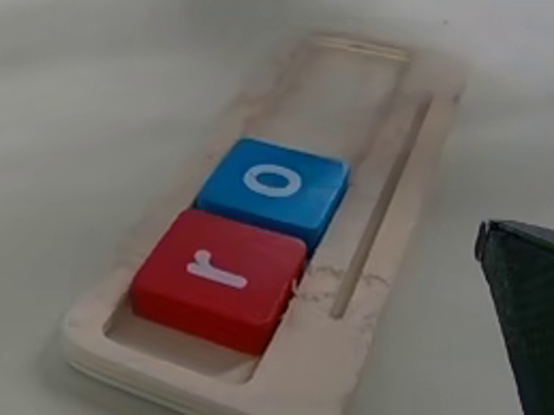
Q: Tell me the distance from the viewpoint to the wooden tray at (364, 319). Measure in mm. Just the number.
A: 201
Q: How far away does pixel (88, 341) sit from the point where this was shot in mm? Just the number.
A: 186
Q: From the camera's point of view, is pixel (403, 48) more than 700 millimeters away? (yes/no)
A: no
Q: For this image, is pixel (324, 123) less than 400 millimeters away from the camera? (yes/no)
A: yes
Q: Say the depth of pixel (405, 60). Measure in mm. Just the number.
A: 314
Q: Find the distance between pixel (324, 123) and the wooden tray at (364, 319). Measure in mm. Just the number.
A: 90
